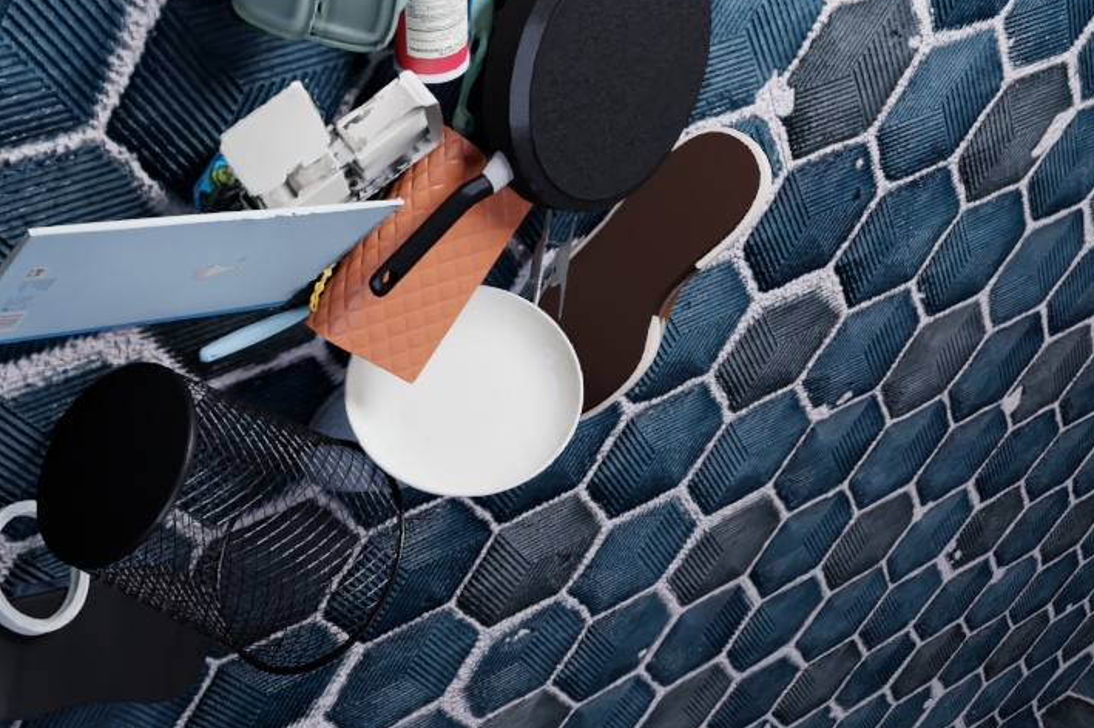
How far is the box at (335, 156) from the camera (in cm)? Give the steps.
Opposite edges: (220, 152), (443, 131)
Real span across the view ≈ 14.4 cm
Apparent span = √((443 - 220)² + (152 - 131)²) = 224 px
Focal length ≈ 1420 px
Distance from the camera = focal length × real span / apparent span = 1420 × 14.4 / 224 = 91.3 cm
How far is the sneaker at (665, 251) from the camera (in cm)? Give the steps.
Opposite edges: (767, 159), (583, 414)
Real span across the view ≈ 27.2 cm
Apparent span = √((767 - 583)² + (414 - 159)²) = 314 px
Distance from the camera = focal length × real span / apparent span = 1420 × 27.2 / 314 = 123.0 cm
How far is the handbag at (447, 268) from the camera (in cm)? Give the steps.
Opposite edges: (485, 153), (352, 354)
Real span across the view ≈ 17.8 cm
Apparent span = √((485 - 352)² + (354 - 153)²) = 241 px
Distance from the camera = focal length × real span / apparent span = 1420 × 17.8 / 241 = 104.9 cm
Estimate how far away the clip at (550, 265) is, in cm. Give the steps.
Opposite edges: (555, 212), (536, 305)
Real span across the view ≈ 7.8 cm
Apparent span = √((555 - 536)² + (305 - 212)²) = 95 px
Distance from the camera = focal length × real span / apparent span = 1420 × 7.8 / 95 = 116.6 cm
